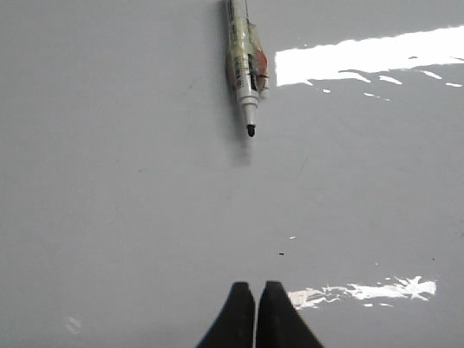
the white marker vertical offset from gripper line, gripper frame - 4.7 centimetres up
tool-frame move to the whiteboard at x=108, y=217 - 9.5 centimetres left, 4.4 centimetres down, 16.4 centimetres forward
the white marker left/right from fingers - 0.6 centimetres left
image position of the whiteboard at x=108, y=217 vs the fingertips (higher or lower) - higher
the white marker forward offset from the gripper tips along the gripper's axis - 20.1 centimetres
